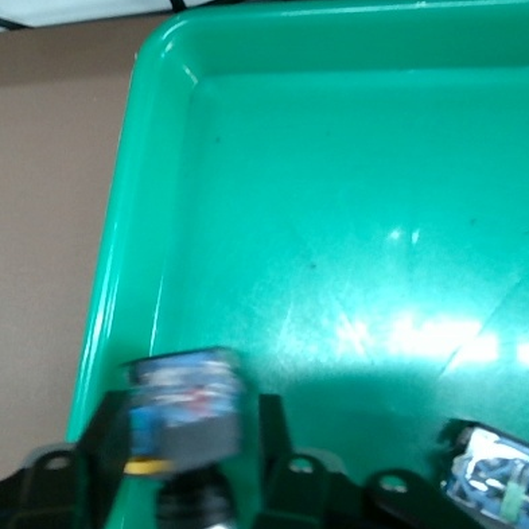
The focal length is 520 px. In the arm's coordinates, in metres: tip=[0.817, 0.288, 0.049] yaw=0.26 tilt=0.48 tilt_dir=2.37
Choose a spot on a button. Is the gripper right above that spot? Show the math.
Button: at (187, 412)
Spot straight below the gripper: (206, 422)
Gap right in the picture ≈ -0.006 m
Gap up in the picture ≈ 0.004 m
Picture right, in the arm's axes = (cos(yaw), sin(yaw)) = (cos(0.26), sin(0.26)) = (0.966, 0.257)
Picture up, in the arm's axes = (-sin(yaw), cos(yaw)) = (-0.257, 0.966)
Move = gap right × picture right + gap up × picture up = -0.006 × (0.966, 0.257) + 0.004 × (-0.257, 0.966) = (-0.007, 0.002) m
Goal = tip + move = (0.817, 0.288) + (-0.007, 0.002) = (0.810, 0.290) m
Length of the move = √((-0.007)² + 0.002²) = 0.007 m
Lined up (within 0.02 m)? 0.007 < 0.02, so yes
